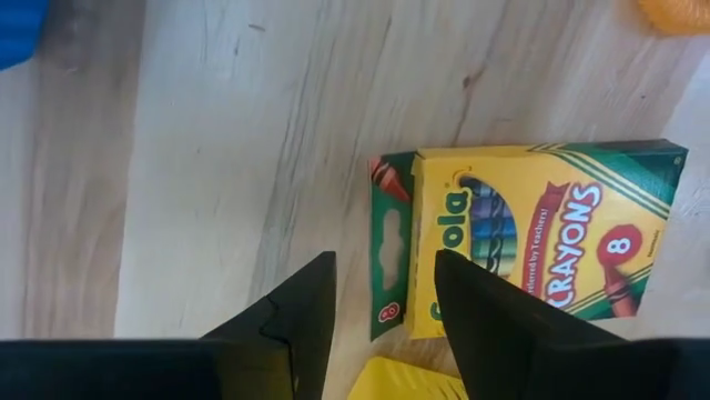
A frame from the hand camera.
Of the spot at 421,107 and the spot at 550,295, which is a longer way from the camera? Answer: The spot at 550,295 is farther.
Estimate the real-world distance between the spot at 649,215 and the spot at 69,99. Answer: They're about 19.3 centimeters apart.
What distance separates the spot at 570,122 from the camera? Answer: Roughly 12.2 centimeters from the viewpoint.
